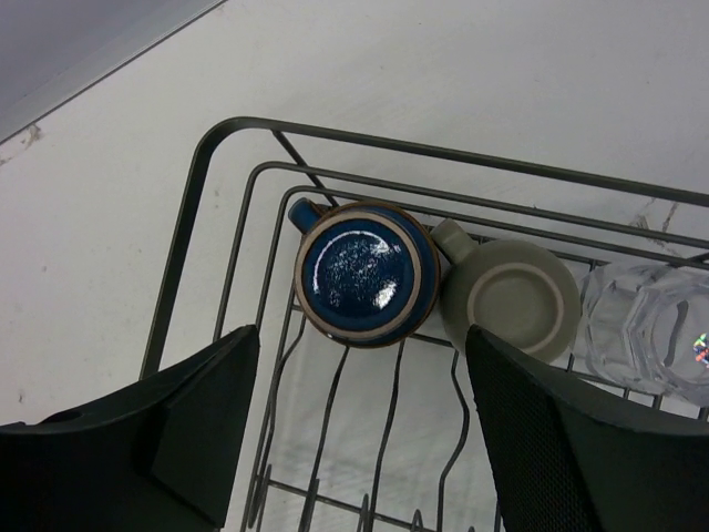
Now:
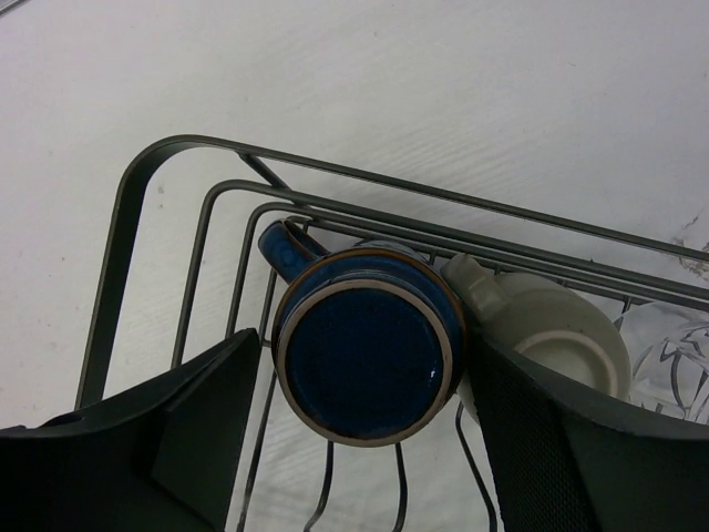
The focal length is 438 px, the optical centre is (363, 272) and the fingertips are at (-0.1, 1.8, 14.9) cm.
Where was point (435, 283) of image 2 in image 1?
[414, 224]
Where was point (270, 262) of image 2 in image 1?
[296, 225]
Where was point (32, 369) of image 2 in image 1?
[110, 342]
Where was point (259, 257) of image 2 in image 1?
[288, 231]
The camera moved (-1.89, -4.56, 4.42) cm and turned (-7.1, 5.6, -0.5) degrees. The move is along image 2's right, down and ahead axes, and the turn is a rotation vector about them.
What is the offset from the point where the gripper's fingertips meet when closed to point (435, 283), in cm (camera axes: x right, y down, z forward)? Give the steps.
Same point in image 1: (414, 224)
Lens distortion: small
With the camera's turn undone = (414, 224) rotated by (7.1, -5.6, 0.5) degrees = (372, 169)
Parallax in y = 169 − 283 = -114 px
Pixels from centre = 169 − 272 = -103 px
Depth = (focal length × move down − pixels from centre × move ahead) / parallax = (438 × (-4.56) − (-103) × 4.42) / (-114) = (-1997.28 − (-455.26)) / (-114) = -1542.02 / (-114) = 13.5 cm
Right of the camera = (x − centre x) × depth / focal length = (435 − 363) × 13.5 / 438 = 2.2 cm
Down from the camera = (y − centre y) × depth / focal length = (283 − 272) × 13.5 / 438 = 0.3 cm
From the fingertips = (right, down, depth) − fingertips = (2.2, 0.3, 13.5) − (-0.1, 1.8, 14.9) = (2.3, -1.5, -1.4) cm
Between the fingers? no
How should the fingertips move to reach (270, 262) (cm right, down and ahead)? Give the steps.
Same point in image 1: (296, 225)
Lens distortion: small
With the camera's turn undone = (296, 225) rotated by (7.1, -5.6, 0.5) degrees = (250, 167)
Parallax in y = 167 − 262 = -95 px
Pixels from centre = 167 − 272 = -105 px
Depth = (focal length × move down − pixels from centre × move ahead) / parallax = (438 × (-4.56) − (-105) × 4.42) / (-95) = (-1997.28 − (-464.1)) / (-95) = -1533.18 / (-95) = 16.1 cm
Right of the camera = (x − centre x) × depth / focal length = (270 − 363) × 16.1 / 438 = -3.4 cm
Down from the camera = (y − centre y) × depth / focal length = (262 − 272) × 16.1 / 438 = -0.4 cm
From the fingertips = (right, down, depth) − fingertips = (-3.4, -0.4, 16.1) − (-0.1, 1.8, 14.9) = (-3.3, -2.2, 1.2) cm
Between the fingers? no
